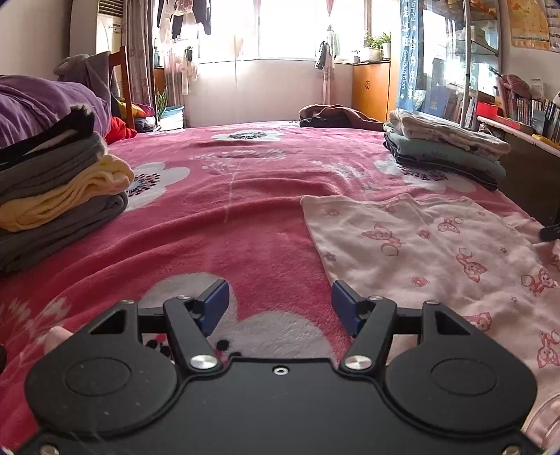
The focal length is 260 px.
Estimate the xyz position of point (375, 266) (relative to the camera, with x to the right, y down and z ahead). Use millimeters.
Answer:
(90, 39, 235)

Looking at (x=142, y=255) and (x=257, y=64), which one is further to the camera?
(x=257, y=64)

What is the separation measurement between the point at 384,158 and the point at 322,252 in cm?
40.3

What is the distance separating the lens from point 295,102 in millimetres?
3054

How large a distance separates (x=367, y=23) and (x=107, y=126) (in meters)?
3.462

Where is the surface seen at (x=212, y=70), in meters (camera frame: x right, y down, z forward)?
(-0.840, -1.913, 2.734)

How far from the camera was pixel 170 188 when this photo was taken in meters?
0.404

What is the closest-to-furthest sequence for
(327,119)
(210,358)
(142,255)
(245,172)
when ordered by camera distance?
(210,358)
(142,255)
(245,172)
(327,119)

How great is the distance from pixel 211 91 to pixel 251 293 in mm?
3272

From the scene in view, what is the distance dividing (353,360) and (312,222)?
0.764 ft

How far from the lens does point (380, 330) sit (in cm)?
7.7

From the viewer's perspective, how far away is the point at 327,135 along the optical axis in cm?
74.0

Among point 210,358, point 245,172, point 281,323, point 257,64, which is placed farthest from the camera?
point 257,64

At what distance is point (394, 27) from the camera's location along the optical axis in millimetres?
1754

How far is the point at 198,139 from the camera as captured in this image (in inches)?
28.78

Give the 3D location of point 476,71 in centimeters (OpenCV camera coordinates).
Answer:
(128.2, -100.8, 111.7)

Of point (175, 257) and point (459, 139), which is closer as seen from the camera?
point (175, 257)

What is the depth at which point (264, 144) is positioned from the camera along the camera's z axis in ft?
2.030

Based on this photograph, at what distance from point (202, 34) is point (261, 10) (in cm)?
80.7

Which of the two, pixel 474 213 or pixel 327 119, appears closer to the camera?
pixel 474 213

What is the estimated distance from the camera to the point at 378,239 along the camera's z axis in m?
0.266

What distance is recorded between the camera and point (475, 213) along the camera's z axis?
32.0 centimetres

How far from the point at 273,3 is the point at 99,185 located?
350.6cm
